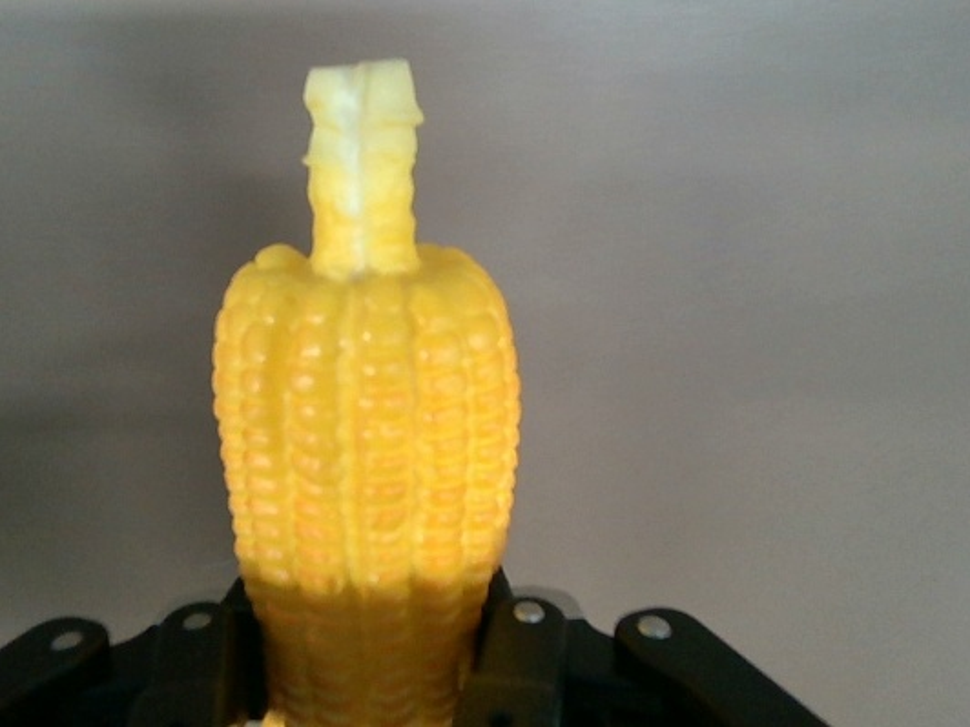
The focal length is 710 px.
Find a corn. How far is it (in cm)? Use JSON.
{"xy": [369, 389], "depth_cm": 10.2}
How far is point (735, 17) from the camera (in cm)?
21.2
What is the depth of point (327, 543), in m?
0.109
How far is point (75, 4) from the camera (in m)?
0.213
